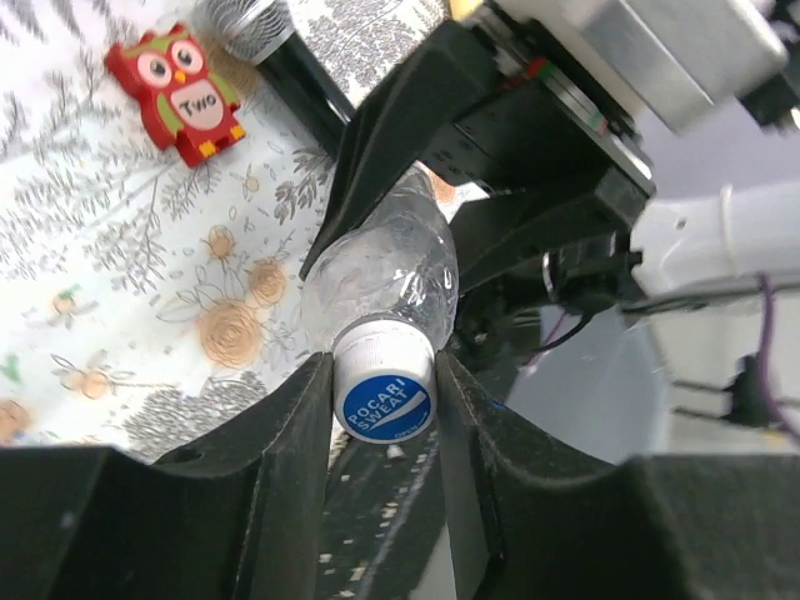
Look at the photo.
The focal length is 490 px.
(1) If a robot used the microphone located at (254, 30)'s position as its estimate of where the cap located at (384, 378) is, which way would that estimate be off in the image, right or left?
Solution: Left
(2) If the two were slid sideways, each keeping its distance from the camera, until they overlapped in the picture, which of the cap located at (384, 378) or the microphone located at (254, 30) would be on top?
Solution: The cap
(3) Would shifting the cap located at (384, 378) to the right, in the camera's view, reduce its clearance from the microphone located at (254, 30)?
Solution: No
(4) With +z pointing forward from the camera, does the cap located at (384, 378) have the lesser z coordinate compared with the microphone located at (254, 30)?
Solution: Yes
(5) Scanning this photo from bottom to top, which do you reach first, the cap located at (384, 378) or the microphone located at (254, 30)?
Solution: The cap
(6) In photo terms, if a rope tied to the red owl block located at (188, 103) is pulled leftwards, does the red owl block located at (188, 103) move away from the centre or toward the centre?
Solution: Away from the centre
